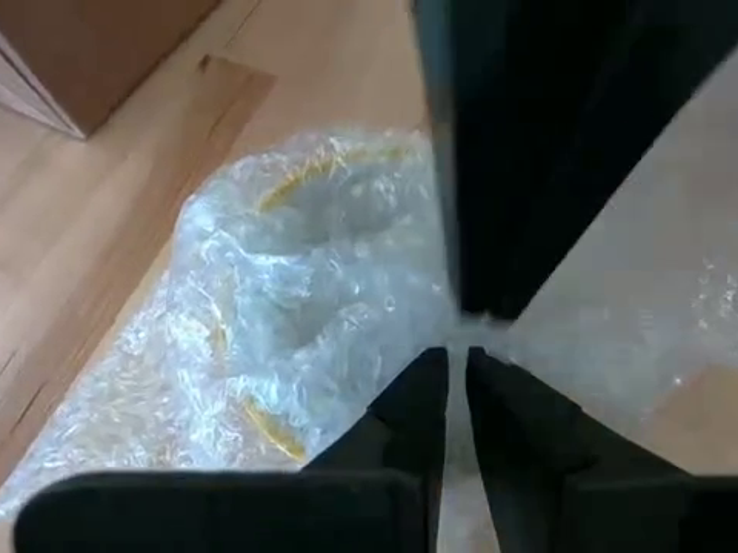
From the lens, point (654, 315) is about 22 centimeters away.
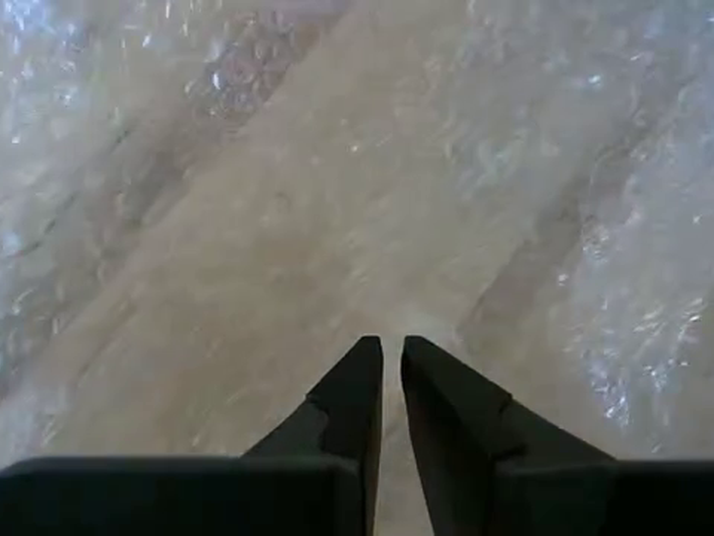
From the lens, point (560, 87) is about 16 centimeters away.
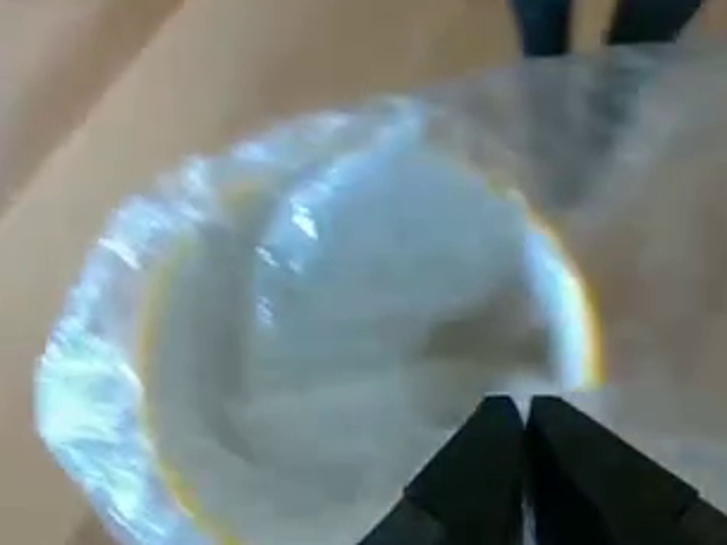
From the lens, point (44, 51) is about 31 centimeters away.
